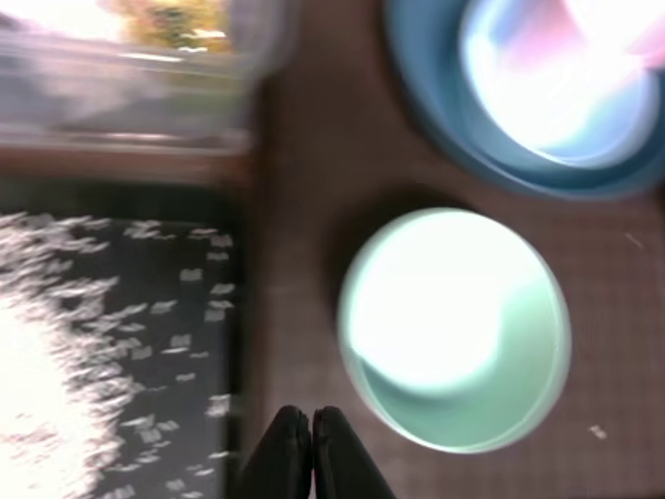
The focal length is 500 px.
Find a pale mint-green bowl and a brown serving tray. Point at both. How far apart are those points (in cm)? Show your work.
Pale mint-green bowl: at (452, 307), depth ≈ 29.3 cm
Brown serving tray: at (615, 463), depth ≈ 30.1 cm
Gap across the image ≈ 14.1 cm
Depth gap = 30.1 − 29.3 = 0.8 cm
Total distance = √(gap across the image² + depth gap²) = √(14.1² + 0.8²) = 14.1 cm
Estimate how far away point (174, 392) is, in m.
0.258
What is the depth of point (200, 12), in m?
0.265
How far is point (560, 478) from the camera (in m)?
0.292
